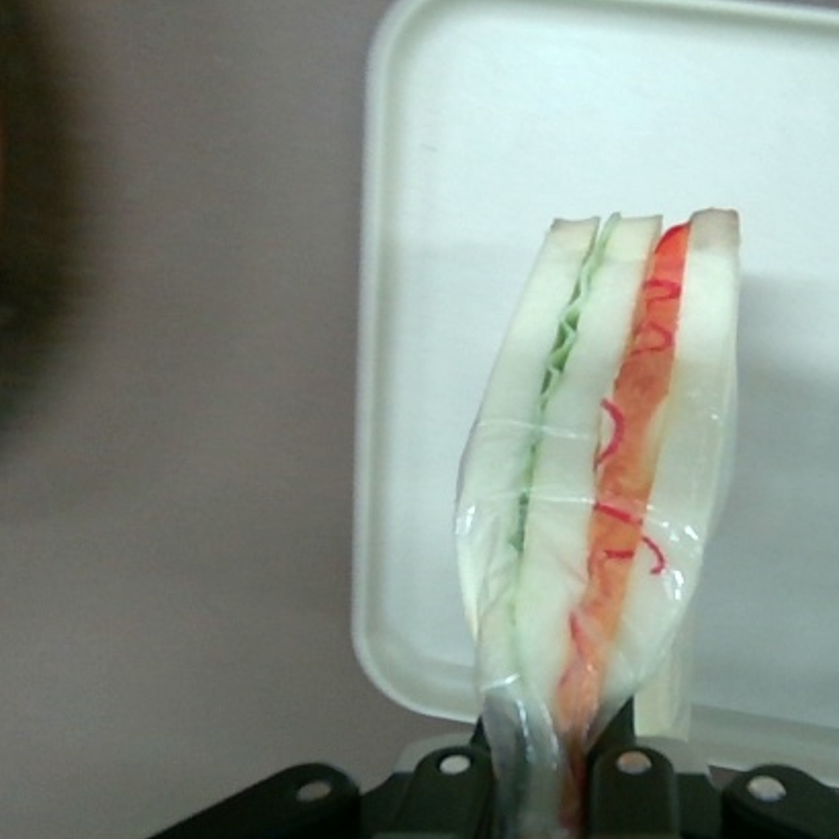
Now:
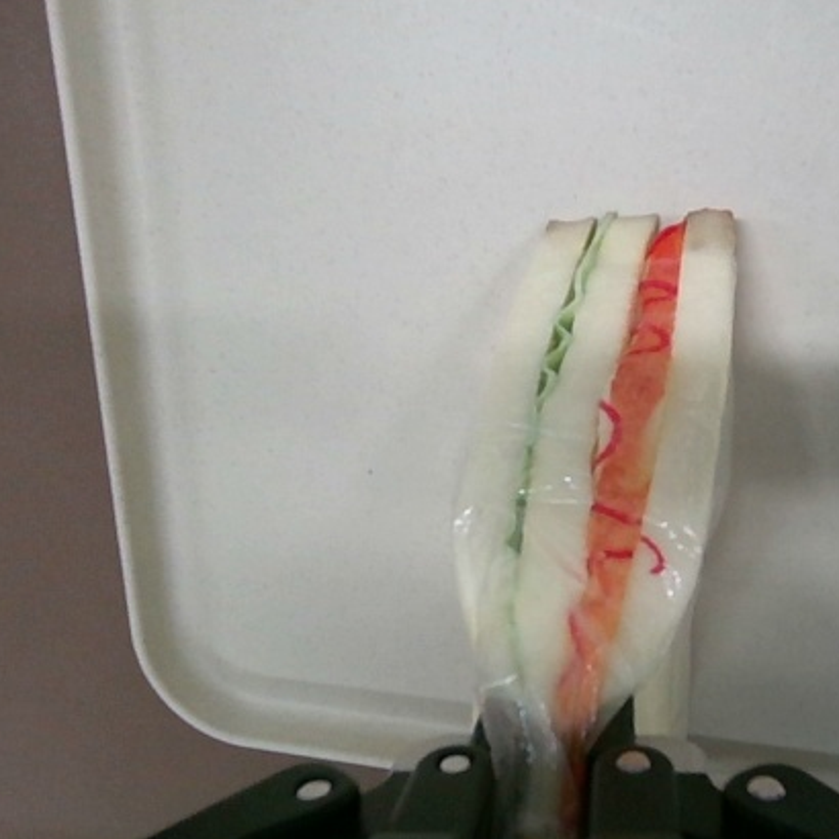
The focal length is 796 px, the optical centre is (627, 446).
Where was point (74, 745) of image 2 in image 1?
[276, 709]
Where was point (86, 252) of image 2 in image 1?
[362, 342]
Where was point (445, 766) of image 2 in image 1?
on the gripper
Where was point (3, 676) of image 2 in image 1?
[224, 652]
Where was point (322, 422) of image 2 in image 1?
hidden
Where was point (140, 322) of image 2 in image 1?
[389, 393]
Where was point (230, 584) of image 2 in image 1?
[429, 590]
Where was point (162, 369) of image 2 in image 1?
[400, 428]
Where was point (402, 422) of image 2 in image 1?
hidden
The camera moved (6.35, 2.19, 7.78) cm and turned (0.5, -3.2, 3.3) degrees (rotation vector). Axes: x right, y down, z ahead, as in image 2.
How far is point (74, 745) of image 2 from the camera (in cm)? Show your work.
Same point in image 1: (276, 709)
Lens distortion: small
With the camera's turn undone = (276, 709) rotated by (-0.5, 3.2, -3.3) degrees = (342, 729)
Shift in x = 342 − 74 = 268 px
Pixels from centre = 342 − 627 = -285 px
Depth = (focal length × move right − pixels from centre × move ahead) ÷ shift = (796 × 6.35 − (-285) × 7.78) ÷ 268 = (5054.6 − (-2217.3)) ÷ 268 = 7271.9 ÷ 268 = 27.1 cm
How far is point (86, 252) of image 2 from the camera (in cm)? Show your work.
Same point in image 1: (362, 342)
Lens distortion: small
With the camera's turn undone = (362, 342) rotated by (-0.5, 3.2, -3.3) degrees = (406, 365)
Shift in x = 406 − 86 = 320 px
Pixels from centre = 406 − 627 = -221 px
Depth = (focal length × move right − pixels from centre × move ahead) ÷ shift = (796 × 6.35 − (-221) × 7.78) ÷ 320 = (5054.6 − (-1719.38)) ÷ 320 = 6773.98 ÷ 320 = 21.2 cm
